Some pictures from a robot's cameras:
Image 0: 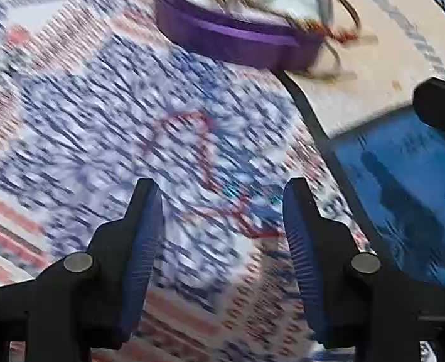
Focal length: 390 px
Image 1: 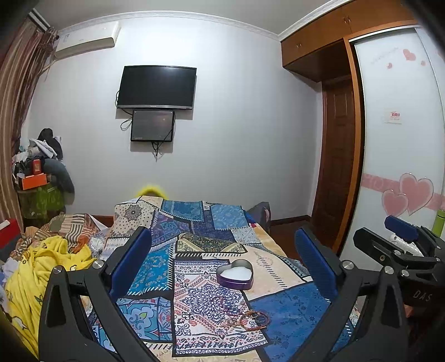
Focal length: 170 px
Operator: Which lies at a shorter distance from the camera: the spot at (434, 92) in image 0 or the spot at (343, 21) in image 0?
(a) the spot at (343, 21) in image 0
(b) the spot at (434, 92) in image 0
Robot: b
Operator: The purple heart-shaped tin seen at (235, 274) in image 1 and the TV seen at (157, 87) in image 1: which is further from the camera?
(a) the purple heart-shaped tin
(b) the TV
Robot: b
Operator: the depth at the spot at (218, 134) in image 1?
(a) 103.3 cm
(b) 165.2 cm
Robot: b
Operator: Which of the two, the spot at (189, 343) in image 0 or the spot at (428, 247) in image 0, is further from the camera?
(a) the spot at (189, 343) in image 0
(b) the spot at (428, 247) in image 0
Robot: b
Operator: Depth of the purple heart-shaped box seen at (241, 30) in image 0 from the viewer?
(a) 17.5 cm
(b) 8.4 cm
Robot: a
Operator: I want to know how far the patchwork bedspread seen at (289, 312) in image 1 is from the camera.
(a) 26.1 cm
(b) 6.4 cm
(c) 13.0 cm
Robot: a
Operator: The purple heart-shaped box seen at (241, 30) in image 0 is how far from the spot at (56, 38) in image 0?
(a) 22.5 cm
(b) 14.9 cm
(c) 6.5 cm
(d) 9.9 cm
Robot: d
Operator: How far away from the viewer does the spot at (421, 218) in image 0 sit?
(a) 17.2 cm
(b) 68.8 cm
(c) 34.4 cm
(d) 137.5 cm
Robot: a
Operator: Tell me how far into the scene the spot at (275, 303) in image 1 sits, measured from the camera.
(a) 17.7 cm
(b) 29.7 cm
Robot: b
